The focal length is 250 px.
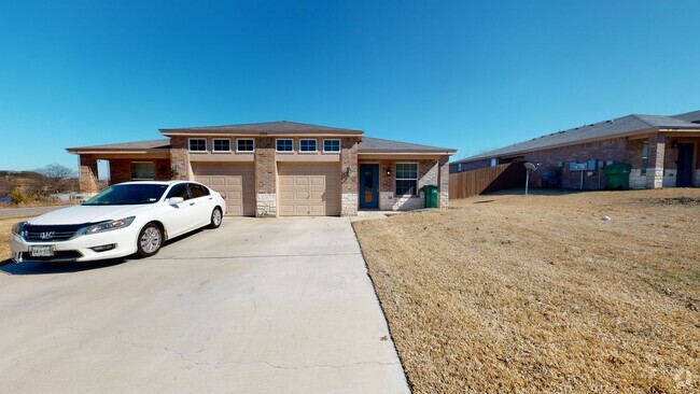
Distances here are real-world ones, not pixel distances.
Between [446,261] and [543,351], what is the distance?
7.43ft

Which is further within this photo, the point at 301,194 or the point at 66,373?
the point at 301,194

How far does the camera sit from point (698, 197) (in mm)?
9695

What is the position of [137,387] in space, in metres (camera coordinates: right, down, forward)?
(-1.59, 1.42, 1.88)

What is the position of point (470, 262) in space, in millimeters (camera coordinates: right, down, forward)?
(2014, 1093, 4227)

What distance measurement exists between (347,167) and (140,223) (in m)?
6.59

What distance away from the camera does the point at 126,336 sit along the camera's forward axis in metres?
2.48

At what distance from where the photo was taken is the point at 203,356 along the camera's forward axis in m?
2.19

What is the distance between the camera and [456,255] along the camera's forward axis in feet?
15.1

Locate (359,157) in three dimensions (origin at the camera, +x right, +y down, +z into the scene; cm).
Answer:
(40, -171, 1093)

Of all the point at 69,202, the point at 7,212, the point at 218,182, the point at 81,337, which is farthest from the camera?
the point at 69,202

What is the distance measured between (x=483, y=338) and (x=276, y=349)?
1.86 m

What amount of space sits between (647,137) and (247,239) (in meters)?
19.8

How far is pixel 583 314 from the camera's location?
8.51 feet

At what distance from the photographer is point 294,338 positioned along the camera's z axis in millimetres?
2414

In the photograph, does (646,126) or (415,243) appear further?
(646,126)

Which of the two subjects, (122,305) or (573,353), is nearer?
(573,353)

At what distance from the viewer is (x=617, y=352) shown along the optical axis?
6.68 feet

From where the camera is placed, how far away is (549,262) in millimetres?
4137

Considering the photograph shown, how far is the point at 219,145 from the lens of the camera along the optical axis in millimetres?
9688

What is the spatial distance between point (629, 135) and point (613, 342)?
17.6m

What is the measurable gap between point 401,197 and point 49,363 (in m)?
10.7

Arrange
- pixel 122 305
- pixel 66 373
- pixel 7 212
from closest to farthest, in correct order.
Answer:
pixel 66 373
pixel 122 305
pixel 7 212
